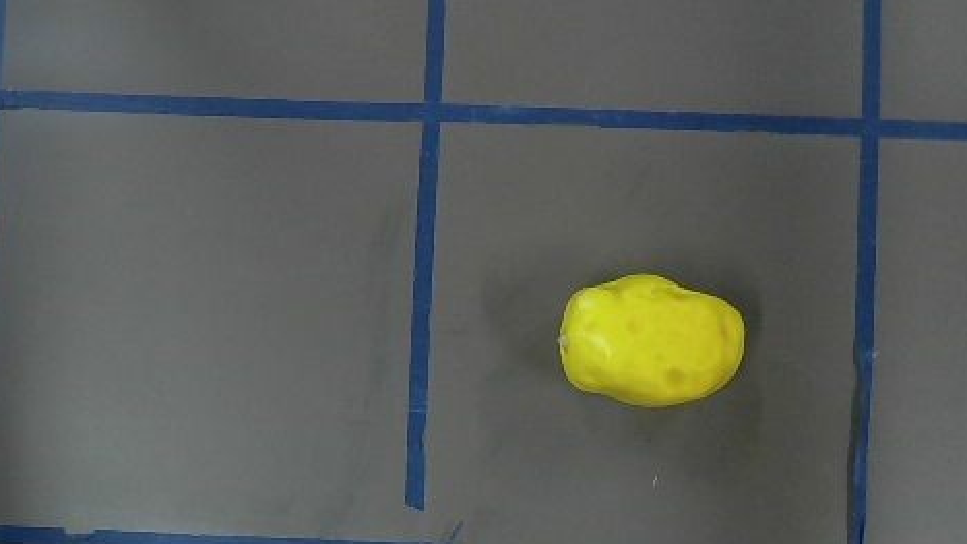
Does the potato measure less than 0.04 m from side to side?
No
